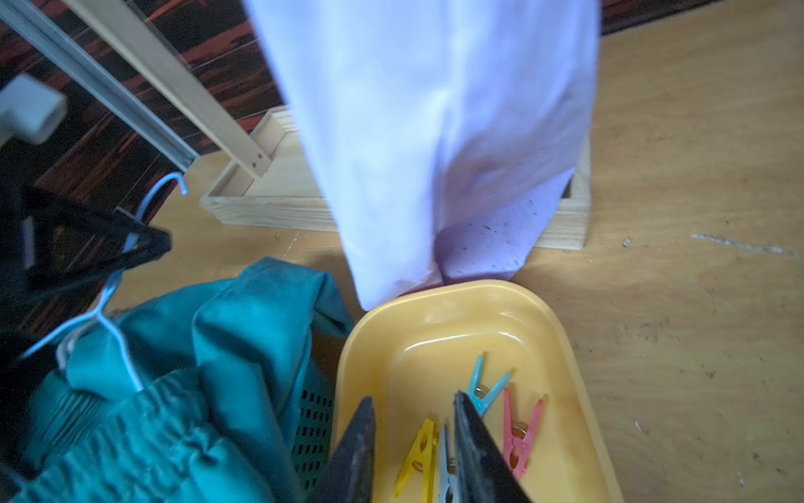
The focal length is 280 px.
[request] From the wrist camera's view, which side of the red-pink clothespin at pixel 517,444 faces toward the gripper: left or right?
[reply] left
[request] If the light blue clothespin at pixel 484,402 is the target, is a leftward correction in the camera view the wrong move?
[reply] yes
